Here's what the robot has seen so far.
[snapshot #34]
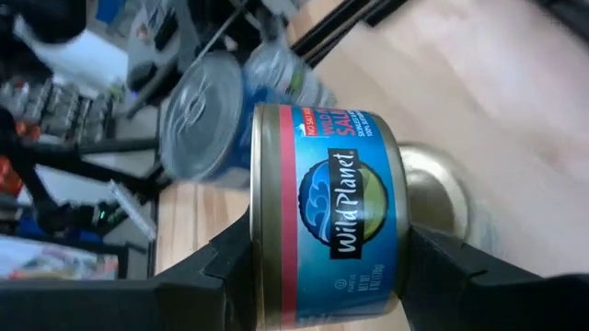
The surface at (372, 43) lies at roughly 38cm from the camera.
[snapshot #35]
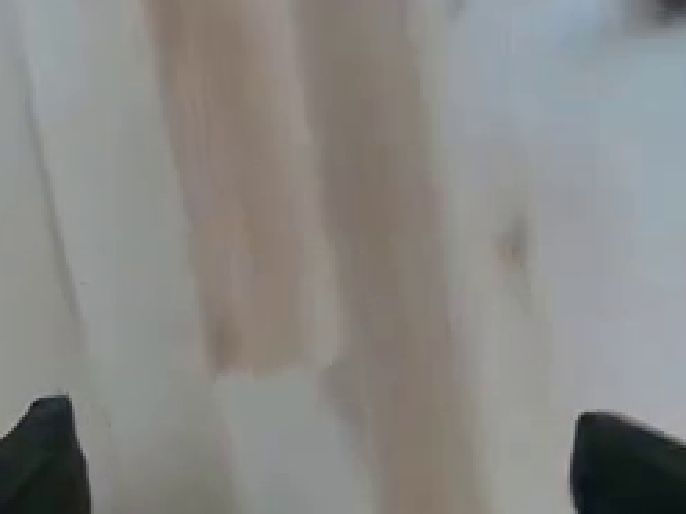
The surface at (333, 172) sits 28cm from the camera.
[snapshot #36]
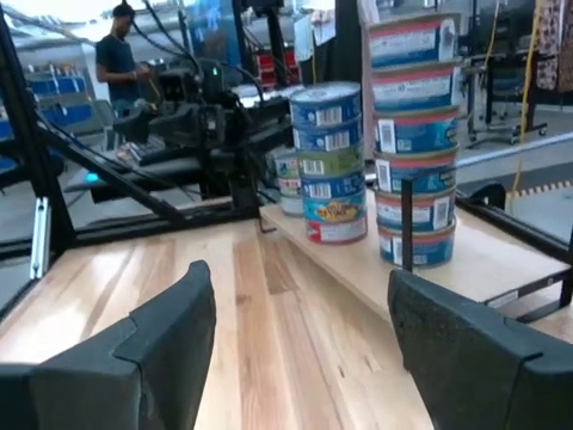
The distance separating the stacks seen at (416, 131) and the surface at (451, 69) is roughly 6cm.
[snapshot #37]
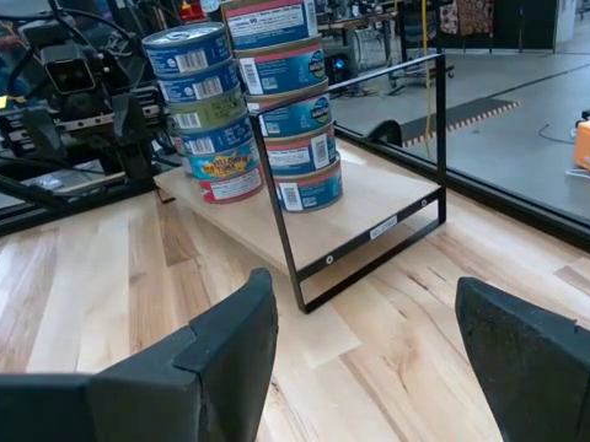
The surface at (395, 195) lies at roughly 42cm from the camera.
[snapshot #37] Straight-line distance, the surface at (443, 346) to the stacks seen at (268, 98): 26cm.
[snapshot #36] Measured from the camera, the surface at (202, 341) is 9cm away.
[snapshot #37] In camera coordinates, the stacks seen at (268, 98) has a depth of 37cm.
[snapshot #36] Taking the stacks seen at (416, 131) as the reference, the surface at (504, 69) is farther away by 475cm.
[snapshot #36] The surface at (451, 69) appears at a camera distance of 35cm.
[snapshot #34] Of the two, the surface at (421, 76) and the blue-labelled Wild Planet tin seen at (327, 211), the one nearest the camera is the blue-labelled Wild Planet tin seen at (327, 211).
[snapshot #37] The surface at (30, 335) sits 42cm from the camera.
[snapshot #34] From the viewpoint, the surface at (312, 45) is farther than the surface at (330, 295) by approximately 41cm.
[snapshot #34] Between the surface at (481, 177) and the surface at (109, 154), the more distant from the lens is the surface at (109, 154).
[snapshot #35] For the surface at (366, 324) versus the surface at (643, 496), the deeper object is the surface at (366, 324).
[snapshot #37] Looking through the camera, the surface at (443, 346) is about 29cm away.
